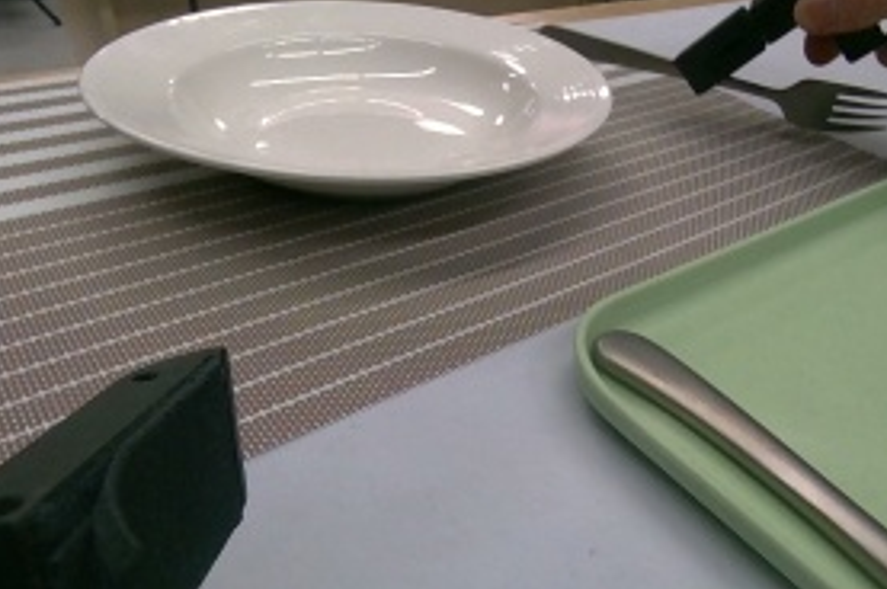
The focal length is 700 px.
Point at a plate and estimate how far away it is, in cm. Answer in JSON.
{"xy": [347, 97], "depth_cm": 33.5}
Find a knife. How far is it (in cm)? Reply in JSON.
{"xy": [702, 411], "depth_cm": 18.5}
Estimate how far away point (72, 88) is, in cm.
34.1
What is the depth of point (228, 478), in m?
0.09
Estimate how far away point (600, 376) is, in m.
0.20
